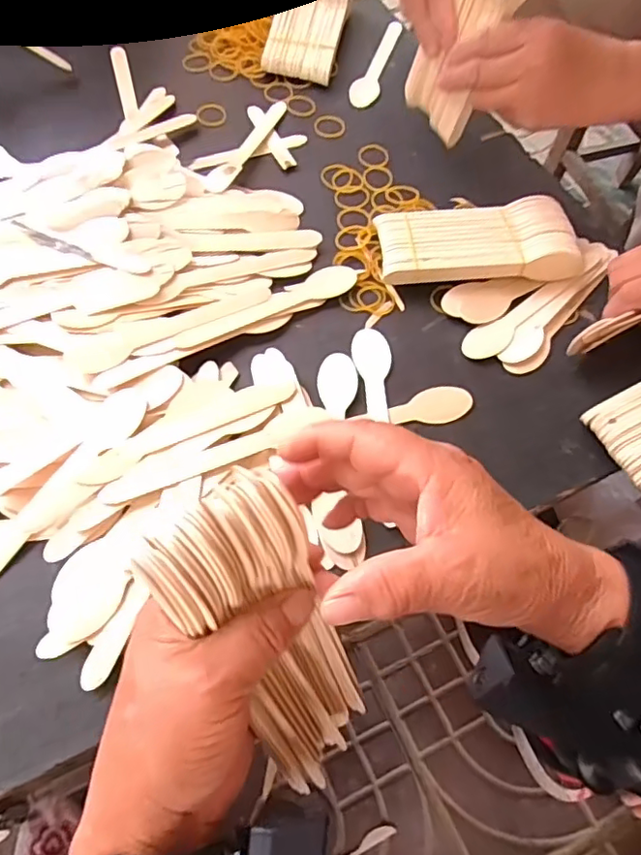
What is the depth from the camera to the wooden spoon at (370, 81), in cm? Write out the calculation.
Edge pixels: (403, 26), (353, 107)
Physical size across the view ≈ 9.7 cm
Apparent size = √((403 - 353)² + (107 - 26)²) = 95 px
Focal length ≈ 570 px
Depth = focal length · physical size / apparent size = 570 · 9.7 / 95 = 58.2 cm
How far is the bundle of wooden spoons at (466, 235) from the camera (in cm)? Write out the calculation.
Edge pixels: (381, 259), (577, 236)
Physical size across the view ≈ 16.0 cm
Apparent size = √((577 - 381)² + (259 - 236)²) = 197 px
Depth = focal length · physical size / apparent size = 570 · 16.0 / 197 = 46.3 cm
